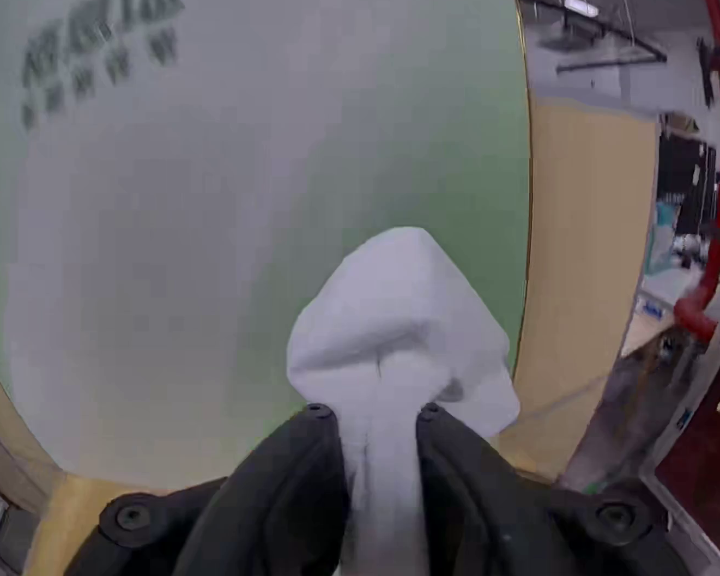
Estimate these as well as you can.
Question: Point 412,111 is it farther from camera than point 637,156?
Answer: No.

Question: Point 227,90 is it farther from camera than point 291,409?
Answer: No.

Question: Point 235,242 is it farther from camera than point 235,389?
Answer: No.

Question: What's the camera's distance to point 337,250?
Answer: That's 37.0 centimetres.

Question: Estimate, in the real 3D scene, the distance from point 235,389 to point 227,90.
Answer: The distance is about 41.0 centimetres.

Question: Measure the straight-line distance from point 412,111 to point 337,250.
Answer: 18.7 centimetres

